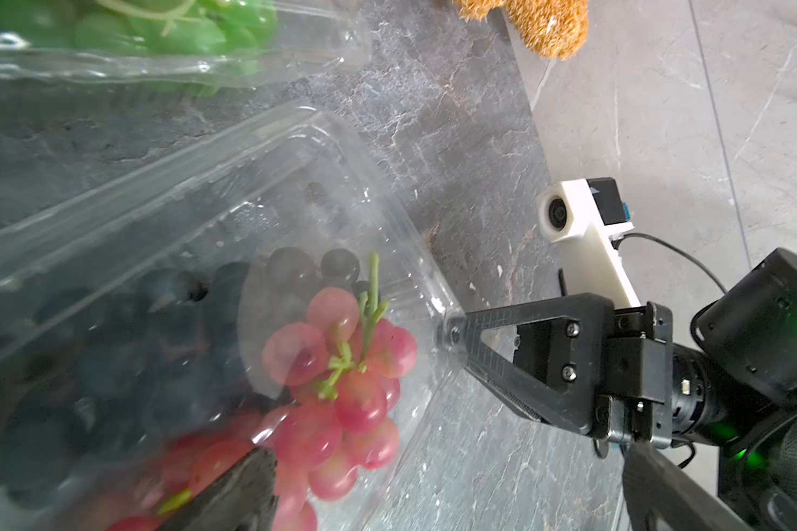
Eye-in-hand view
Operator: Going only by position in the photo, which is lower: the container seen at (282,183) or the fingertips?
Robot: The fingertips.
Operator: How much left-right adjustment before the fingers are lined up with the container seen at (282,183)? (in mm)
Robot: 87mm left.
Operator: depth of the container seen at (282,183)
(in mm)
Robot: 187mm.
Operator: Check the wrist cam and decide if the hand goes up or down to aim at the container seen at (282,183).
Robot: Up.
